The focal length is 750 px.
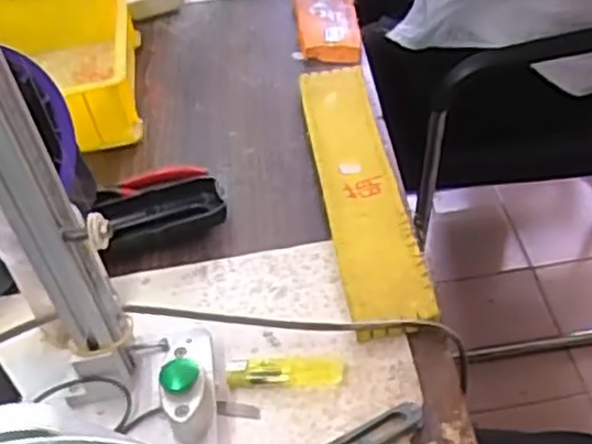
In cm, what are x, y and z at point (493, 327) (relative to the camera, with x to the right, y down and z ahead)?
(36.0, 19.4, 134.4)

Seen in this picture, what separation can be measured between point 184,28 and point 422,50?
1.034ft

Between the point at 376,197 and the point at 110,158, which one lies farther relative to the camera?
the point at 110,158

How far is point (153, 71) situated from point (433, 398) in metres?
0.499

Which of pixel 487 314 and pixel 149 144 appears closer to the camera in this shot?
pixel 149 144

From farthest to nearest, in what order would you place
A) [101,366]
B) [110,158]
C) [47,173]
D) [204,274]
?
[110,158], [204,274], [101,366], [47,173]

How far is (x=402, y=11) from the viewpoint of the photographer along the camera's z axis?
3.450ft

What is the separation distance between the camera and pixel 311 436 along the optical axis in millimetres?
482

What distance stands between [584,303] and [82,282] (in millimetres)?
1325

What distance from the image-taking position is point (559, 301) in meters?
1.538

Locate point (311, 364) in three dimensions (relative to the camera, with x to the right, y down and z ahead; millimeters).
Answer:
(11, 98, 515)

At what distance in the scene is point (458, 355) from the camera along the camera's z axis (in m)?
0.515

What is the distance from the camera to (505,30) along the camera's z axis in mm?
966

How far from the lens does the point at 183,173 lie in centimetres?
68.7

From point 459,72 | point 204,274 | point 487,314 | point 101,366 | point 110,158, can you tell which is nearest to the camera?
point 101,366

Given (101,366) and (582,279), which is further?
(582,279)

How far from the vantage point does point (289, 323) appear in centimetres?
53.4

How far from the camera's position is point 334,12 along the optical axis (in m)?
0.867

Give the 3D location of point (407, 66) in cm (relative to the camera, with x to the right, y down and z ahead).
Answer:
(15.0, -20.8, 100.2)

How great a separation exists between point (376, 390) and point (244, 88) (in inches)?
15.88

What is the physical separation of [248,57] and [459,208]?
3.124 ft

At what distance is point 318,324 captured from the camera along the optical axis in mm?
527

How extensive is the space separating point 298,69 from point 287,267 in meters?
0.306
